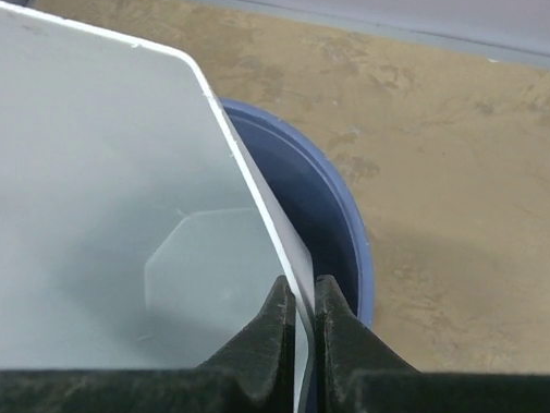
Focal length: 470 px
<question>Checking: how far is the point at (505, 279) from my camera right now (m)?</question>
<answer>0.496 m</answer>
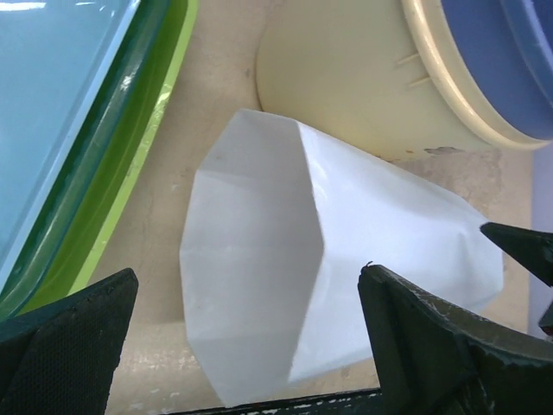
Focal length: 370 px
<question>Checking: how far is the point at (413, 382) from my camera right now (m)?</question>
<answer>0.098 m</answer>
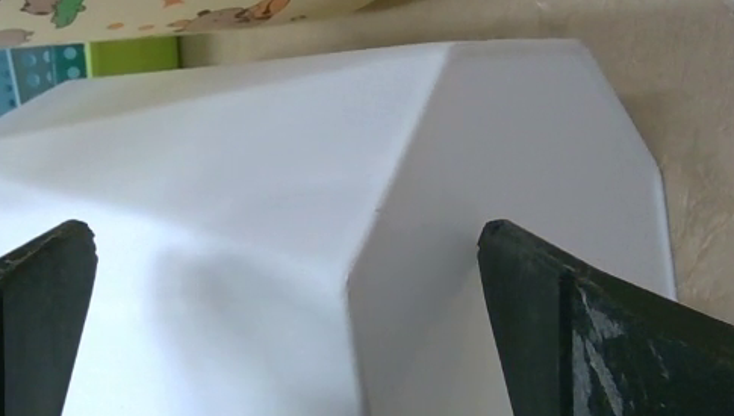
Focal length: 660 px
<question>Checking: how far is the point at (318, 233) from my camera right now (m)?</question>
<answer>0.140 m</answer>
